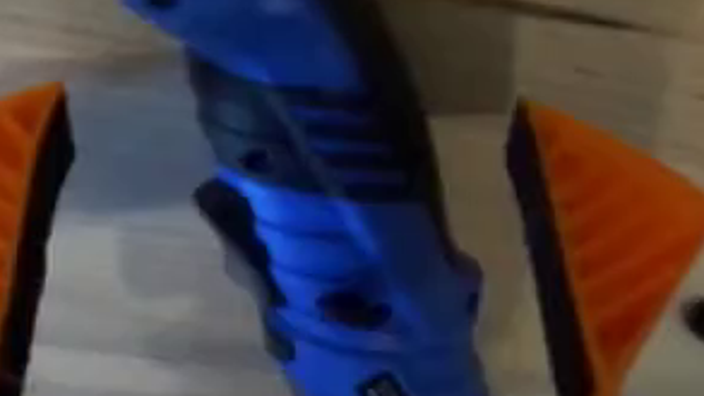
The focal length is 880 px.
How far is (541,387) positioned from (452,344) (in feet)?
0.269

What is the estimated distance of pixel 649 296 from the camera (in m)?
0.159

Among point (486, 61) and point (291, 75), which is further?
point (486, 61)

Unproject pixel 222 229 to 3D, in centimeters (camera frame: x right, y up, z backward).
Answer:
(-3.2, -0.8, -21.7)

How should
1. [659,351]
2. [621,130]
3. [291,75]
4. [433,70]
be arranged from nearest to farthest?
[659,351]
[291,75]
[433,70]
[621,130]

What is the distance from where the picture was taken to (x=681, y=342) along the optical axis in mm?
148

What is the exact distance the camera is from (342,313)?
20.7cm

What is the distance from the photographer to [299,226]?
198 millimetres

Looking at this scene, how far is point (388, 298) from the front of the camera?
0.205 meters

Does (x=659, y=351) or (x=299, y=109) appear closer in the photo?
(x=659, y=351)

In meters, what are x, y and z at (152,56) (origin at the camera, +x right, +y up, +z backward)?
(-0.048, 0.034, -0.204)

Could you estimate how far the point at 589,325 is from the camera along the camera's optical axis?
6.13 inches

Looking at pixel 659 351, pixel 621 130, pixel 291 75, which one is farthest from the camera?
pixel 621 130

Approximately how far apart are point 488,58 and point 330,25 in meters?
0.059

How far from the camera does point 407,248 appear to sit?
20.6 cm

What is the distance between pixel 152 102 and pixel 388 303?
7.4 cm

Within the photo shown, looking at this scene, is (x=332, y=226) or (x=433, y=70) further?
(x=433, y=70)

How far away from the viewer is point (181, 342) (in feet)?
0.823

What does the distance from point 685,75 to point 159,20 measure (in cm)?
14.4

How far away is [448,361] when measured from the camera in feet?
0.734

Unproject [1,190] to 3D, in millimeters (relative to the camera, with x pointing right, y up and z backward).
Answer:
(-69, 1, -168)

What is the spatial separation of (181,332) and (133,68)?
0.267ft

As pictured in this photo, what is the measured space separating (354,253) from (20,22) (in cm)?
9.2
